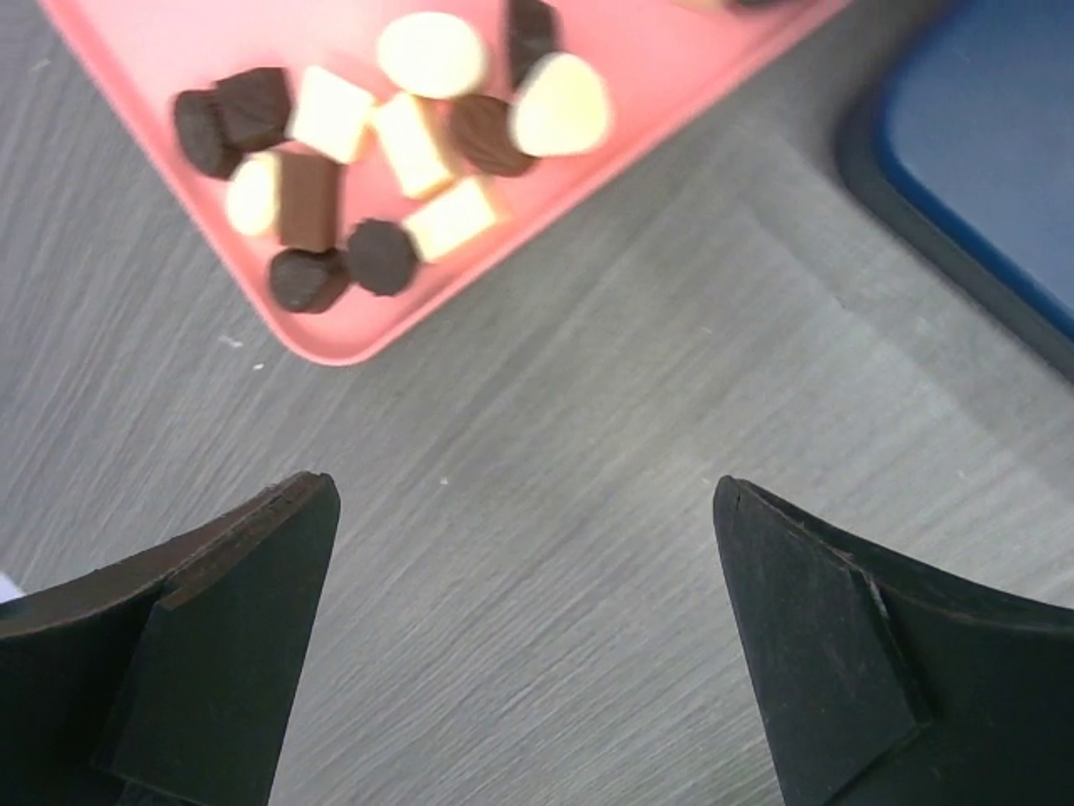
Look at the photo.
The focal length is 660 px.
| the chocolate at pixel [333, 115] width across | 3 cm |
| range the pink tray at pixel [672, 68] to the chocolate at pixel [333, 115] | 12 cm |
